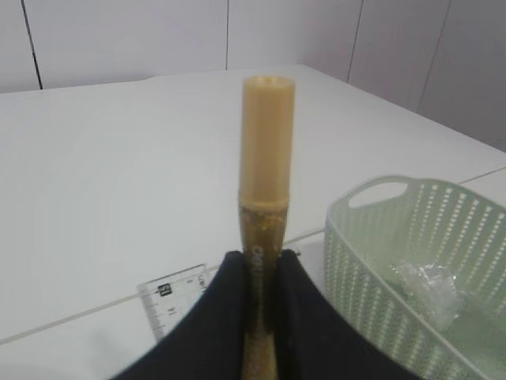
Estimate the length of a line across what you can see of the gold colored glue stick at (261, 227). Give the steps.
True size ≈ 1.2 cm
Opposite edges: (240, 227), (285, 229)
Size in the image = √((285 − 240)² + (229 − 227)²) = 45 px
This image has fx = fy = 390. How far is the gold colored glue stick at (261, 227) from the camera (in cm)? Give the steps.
Distance from the camera = focal length × true size ÷ size in the image = 390 × 1.2 ÷ 45 = 10.4 cm
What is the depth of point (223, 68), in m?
0.910
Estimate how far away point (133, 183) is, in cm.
48.0
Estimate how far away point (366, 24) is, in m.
1.036
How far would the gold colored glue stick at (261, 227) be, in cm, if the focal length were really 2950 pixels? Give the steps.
Distance from the camera = focal length × true size ÷ size in the image = 2950 × 1.2 ÷ 45 = 78.7 cm
